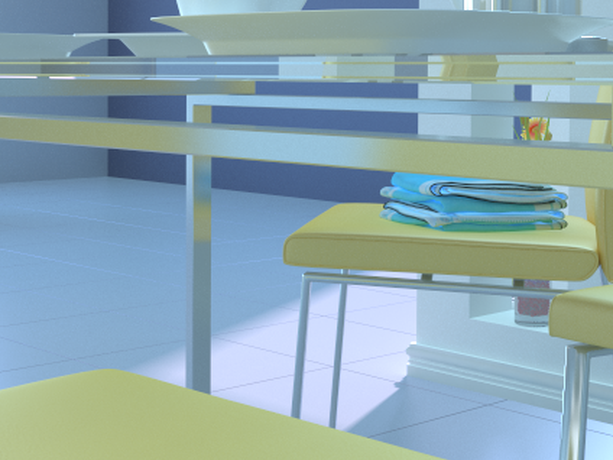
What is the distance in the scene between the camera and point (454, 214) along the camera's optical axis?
65.3 inches

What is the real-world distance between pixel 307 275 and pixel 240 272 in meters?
2.13

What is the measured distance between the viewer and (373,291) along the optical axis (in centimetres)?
345

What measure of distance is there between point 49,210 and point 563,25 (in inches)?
191

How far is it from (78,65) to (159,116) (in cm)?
604

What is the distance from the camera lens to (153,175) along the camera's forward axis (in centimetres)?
675

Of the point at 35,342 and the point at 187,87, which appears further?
the point at 35,342

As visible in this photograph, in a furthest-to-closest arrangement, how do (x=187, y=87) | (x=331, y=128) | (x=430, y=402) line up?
(x=331, y=128)
(x=430, y=402)
(x=187, y=87)

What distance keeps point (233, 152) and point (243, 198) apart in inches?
206

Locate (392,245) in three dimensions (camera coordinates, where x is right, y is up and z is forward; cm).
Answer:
(11, -2, 160)

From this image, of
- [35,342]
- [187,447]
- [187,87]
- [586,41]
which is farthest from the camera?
[35,342]

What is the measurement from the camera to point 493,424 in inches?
85.6

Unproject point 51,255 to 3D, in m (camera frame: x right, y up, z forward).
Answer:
(-0.81, -0.08, 4.06)

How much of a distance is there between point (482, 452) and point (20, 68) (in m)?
1.42

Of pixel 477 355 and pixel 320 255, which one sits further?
pixel 477 355

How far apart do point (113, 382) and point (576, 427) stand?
54 centimetres

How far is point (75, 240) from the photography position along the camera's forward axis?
4402 mm

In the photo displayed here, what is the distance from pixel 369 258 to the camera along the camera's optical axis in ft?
5.27

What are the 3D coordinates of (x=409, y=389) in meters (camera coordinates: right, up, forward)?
(0.19, -0.29, 2.40)

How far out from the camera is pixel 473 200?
1.66 metres

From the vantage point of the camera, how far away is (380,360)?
8.63ft

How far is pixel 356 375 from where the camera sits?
98.7 inches
